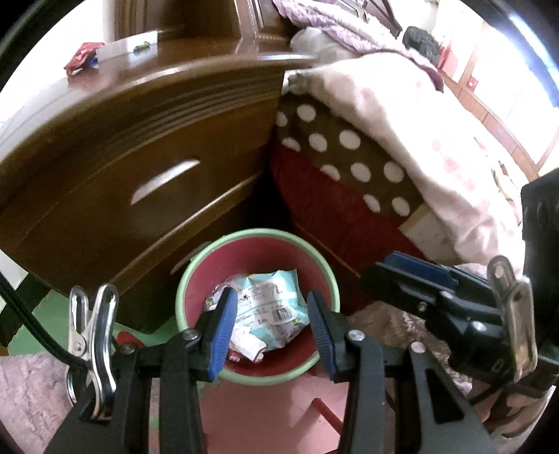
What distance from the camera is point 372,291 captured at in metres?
0.104

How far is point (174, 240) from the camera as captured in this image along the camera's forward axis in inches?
12.12

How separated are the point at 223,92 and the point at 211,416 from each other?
613 millimetres

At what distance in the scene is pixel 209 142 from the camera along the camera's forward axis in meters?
0.231

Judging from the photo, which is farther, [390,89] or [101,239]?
[390,89]

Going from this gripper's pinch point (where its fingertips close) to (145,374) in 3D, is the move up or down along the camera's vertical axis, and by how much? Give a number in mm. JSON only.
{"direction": "down", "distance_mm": 17}

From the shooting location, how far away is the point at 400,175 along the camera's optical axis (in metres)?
0.244

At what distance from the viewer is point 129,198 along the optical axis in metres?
0.187

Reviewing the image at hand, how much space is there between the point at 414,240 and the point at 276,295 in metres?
0.246

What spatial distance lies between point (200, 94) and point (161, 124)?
1.87 inches

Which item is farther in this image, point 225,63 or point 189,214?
point 189,214

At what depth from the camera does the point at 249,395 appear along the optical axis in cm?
41.0

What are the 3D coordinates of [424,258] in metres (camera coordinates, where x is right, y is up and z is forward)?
(0.251, -0.032, 0.282)

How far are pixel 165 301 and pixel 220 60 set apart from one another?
1.437 ft

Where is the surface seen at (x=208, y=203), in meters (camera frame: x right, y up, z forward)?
(-0.097, 0.055, 0.318)

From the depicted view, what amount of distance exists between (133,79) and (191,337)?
0.153 metres

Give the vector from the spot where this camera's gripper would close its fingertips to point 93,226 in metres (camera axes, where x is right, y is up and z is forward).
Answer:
(-0.181, 0.047, 0.033)

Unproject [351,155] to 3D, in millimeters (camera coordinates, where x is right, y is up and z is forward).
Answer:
(116, 119, 275)

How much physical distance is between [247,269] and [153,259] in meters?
0.189

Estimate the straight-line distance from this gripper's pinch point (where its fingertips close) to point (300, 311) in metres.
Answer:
0.243

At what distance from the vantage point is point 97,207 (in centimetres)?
15.7

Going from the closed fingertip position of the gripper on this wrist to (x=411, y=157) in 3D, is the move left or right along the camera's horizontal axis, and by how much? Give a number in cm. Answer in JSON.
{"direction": "right", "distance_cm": 17.1}

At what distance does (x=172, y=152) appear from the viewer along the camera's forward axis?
19.5 centimetres

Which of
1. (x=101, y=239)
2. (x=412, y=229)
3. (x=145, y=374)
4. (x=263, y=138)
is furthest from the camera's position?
(x=263, y=138)

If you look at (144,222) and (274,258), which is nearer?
(144,222)

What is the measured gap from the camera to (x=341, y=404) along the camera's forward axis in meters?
0.417

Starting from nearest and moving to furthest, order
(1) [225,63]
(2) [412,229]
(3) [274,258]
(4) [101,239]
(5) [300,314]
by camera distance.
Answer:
(1) [225,63] → (4) [101,239] → (2) [412,229] → (5) [300,314] → (3) [274,258]
